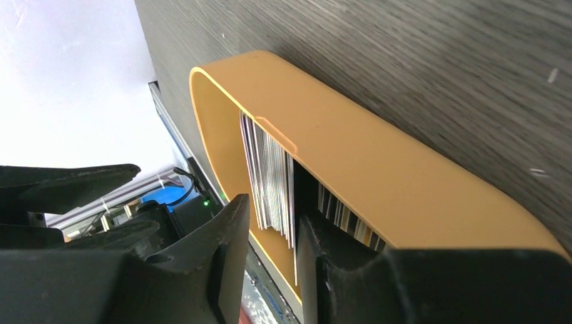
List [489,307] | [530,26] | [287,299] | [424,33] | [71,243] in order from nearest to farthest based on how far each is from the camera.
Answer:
[489,307]
[530,26]
[424,33]
[71,243]
[287,299]

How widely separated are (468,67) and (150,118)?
2.342 feet

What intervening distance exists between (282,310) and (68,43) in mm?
542

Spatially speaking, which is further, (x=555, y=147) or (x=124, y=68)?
(x=124, y=68)

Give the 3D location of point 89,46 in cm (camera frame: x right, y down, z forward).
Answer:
(-34.1, -20.0, 52.0)

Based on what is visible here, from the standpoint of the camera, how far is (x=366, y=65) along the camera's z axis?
0.12 metres

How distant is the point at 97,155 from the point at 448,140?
2.454ft

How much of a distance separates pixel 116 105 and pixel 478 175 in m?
0.68

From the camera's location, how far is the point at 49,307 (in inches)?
1.15

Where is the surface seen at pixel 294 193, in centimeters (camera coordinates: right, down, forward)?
(0.4, 1.4, 13.6)

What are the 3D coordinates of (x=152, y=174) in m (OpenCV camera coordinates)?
(-0.353, 0.033, 0.807)

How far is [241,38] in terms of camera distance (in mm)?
192

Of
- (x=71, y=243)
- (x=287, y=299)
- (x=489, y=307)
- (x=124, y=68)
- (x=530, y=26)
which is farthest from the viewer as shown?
(x=124, y=68)

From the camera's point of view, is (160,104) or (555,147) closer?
(555,147)

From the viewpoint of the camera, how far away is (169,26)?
32.3 cm

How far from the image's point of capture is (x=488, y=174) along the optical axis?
0.304ft

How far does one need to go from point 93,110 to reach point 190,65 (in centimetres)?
40.6

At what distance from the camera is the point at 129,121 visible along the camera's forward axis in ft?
2.20

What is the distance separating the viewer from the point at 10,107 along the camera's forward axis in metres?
0.51

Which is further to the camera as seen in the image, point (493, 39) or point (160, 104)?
point (160, 104)

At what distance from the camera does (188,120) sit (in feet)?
1.43

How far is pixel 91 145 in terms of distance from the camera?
0.65 meters

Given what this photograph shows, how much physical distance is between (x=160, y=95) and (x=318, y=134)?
0.59 m
